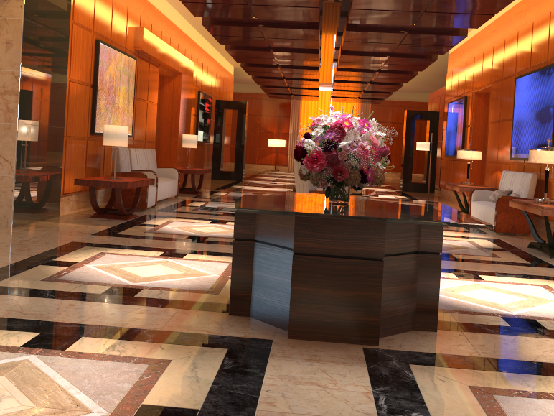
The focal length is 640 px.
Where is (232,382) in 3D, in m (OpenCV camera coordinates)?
(-0.21, 0.80, 3.00)

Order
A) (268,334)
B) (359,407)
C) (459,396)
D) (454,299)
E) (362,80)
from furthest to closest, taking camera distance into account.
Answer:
(362,80)
(454,299)
(268,334)
(459,396)
(359,407)

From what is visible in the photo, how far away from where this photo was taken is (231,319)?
4.06 meters

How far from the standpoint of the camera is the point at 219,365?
3224 millimetres

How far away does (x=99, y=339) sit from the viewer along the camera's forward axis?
350cm

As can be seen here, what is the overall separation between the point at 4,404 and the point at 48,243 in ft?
13.1

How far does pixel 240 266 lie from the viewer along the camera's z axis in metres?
4.12

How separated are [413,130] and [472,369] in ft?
54.4

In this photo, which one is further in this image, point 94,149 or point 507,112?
point 507,112

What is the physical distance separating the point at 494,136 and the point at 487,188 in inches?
63.7

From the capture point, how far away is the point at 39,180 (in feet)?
25.7

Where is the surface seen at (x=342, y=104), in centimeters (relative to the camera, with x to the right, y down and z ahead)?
(320, -503, 3072)

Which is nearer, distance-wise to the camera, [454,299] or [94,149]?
[454,299]

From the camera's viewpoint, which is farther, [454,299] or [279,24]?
[279,24]

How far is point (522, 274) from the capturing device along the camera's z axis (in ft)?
20.8

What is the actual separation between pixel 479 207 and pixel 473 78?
502 cm

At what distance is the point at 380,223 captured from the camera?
11.9 ft

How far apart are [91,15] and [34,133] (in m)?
2.55

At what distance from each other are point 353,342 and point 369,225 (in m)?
0.67

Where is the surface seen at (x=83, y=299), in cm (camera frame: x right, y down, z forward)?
(-130, 61, 430)

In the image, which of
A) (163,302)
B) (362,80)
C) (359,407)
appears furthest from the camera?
(362,80)

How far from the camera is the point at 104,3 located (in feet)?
31.8

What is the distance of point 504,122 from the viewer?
11901 millimetres
